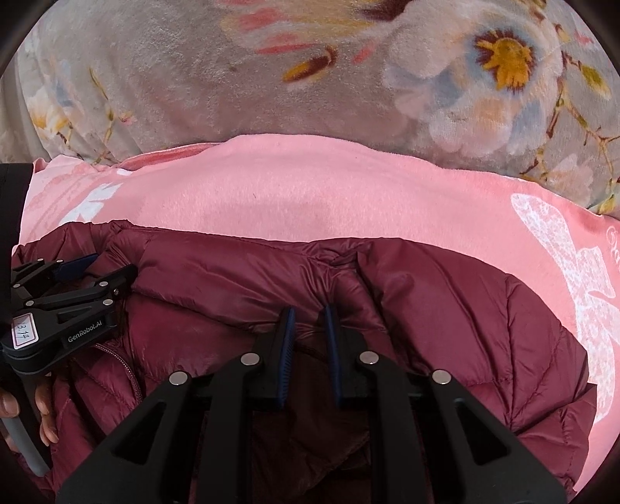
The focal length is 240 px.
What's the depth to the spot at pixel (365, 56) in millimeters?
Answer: about 149 millimetres
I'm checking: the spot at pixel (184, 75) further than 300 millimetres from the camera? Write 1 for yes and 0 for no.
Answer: 0
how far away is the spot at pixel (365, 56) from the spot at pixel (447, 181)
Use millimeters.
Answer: about 148 millimetres
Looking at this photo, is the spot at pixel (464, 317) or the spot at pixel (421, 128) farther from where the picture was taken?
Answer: the spot at pixel (421, 128)
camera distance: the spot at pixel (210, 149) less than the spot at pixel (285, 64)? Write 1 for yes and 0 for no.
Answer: 0
